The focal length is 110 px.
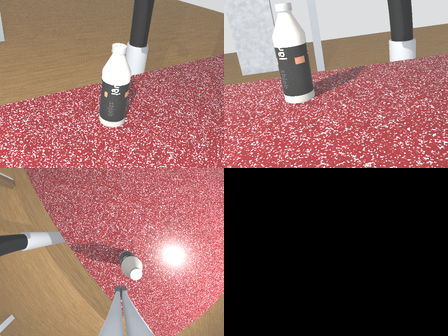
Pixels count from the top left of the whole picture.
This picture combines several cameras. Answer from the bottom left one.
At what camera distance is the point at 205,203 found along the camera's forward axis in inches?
15.79

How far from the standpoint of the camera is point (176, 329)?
1.715 feet

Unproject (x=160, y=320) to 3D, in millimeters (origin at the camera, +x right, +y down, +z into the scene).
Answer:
(268, 380, 503)

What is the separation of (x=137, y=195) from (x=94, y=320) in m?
1.38

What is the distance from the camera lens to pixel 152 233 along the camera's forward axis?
1.410 feet

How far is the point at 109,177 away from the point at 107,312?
1292 millimetres

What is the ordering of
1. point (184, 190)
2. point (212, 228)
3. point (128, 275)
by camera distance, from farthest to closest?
point (212, 228), point (184, 190), point (128, 275)

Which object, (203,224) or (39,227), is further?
(39,227)

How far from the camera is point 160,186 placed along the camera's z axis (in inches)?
15.62

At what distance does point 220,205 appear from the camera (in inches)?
15.68

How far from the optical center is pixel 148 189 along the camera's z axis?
400 mm

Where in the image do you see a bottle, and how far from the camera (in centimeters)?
[130,264], 29.0 centimeters

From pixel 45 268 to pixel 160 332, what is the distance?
4.076 ft

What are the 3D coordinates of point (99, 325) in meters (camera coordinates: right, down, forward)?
(-0.160, 0.943, 1.228)

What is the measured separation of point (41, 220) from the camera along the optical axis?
1.02 m

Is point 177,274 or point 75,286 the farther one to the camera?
point 75,286

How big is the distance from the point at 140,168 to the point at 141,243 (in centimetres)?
33.7

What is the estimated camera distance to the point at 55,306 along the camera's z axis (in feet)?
3.90
